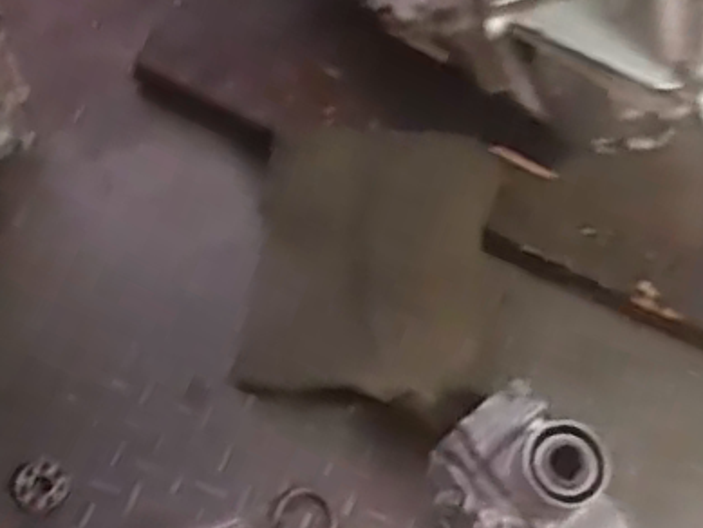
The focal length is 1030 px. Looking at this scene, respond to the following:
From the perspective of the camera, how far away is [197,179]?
2.994ft

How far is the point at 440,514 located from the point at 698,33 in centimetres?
42.0

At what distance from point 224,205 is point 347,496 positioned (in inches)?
10.74

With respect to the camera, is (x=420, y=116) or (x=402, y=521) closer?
(x=402, y=521)

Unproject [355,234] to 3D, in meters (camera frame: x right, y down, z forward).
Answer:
(0.004, -0.025, 0.889)

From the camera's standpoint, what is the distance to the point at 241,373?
34.21 inches

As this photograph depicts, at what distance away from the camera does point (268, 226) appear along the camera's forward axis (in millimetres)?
907

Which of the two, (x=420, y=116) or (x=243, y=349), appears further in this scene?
(x=420, y=116)

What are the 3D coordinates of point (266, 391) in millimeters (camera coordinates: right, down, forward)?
(-71, 107, 862)

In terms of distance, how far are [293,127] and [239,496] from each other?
0.320 meters

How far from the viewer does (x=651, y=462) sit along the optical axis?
2.876 ft

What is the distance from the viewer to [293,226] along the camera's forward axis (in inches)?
35.49

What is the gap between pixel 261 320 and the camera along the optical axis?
0.882 m

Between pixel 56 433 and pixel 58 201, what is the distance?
0.201m

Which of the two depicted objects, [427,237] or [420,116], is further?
[420,116]

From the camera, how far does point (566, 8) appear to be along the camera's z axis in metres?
0.748

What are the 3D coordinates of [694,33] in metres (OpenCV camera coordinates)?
(0.240, -0.160, 0.722)

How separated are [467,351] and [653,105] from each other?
0.248m

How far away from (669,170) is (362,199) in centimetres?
29.9

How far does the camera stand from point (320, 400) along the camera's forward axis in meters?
0.866

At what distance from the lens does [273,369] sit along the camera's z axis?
34.11 inches
